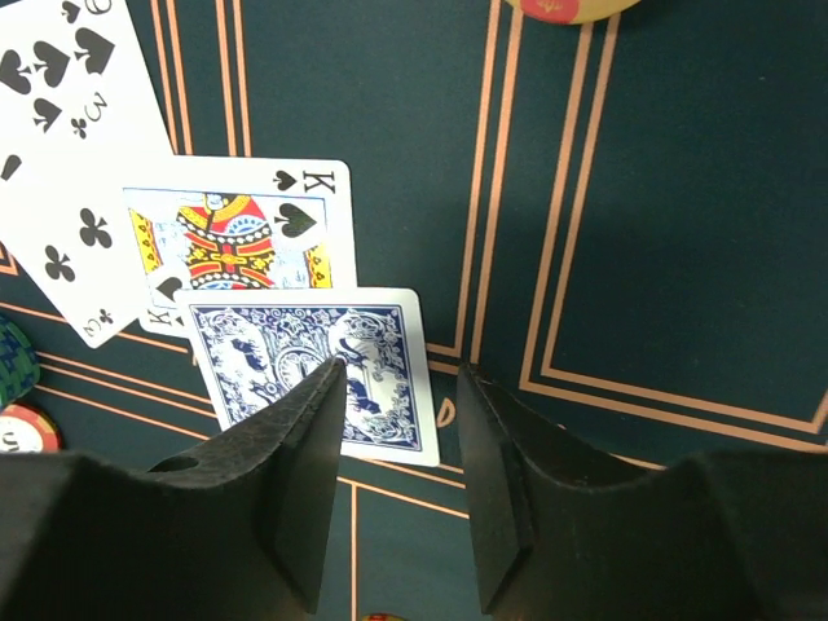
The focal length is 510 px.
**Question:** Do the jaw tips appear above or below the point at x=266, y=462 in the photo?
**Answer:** The jaw tips appear above the point at x=266, y=462 in the photo.

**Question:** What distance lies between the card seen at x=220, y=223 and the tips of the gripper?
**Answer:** About 7.2 cm from the card seen at x=220, y=223.

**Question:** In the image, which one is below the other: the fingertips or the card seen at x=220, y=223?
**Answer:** The fingertips appear below the card seen at x=220, y=223 in the image.

